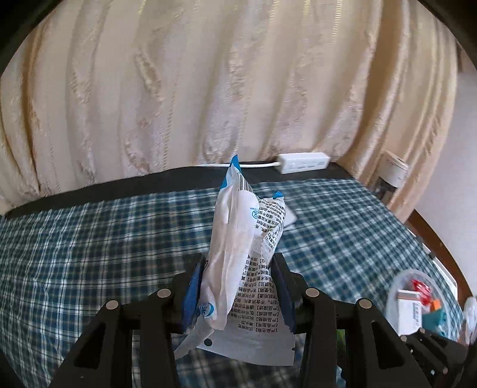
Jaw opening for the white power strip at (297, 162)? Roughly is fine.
Roughly 5 cm.
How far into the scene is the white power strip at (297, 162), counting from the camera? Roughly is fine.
Roughly 45 cm.
